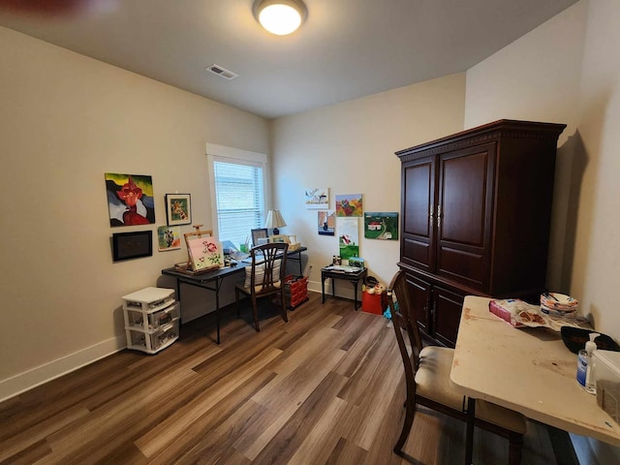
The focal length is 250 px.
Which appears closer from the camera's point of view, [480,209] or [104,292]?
[480,209]

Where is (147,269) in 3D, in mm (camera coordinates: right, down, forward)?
(-1717, 395, 2695)

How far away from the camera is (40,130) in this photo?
2.01m

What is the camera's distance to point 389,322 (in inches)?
117

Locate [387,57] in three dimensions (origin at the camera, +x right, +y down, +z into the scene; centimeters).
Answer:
(72, -161, 234)

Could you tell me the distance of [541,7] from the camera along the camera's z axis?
5.71ft

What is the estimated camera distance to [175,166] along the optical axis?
290 cm

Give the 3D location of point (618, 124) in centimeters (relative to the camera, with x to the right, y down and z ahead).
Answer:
(156, -55, 129)

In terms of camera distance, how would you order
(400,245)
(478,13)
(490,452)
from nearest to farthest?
(490,452), (478,13), (400,245)

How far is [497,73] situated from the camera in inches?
89.8

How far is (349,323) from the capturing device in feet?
9.77

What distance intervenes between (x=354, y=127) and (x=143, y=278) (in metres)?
3.06

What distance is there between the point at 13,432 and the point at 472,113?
4428 millimetres

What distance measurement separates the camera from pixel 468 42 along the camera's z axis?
2.11m

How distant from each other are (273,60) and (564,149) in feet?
7.97

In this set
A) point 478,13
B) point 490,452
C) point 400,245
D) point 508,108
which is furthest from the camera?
point 400,245

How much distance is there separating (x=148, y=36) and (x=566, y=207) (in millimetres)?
3360

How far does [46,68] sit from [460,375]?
135 inches

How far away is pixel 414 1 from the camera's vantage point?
5.47ft

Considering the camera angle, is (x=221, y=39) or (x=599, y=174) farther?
(x=221, y=39)

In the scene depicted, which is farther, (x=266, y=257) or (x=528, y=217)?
(x=266, y=257)

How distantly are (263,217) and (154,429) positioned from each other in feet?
9.54

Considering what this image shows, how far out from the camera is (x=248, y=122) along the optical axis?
147 inches
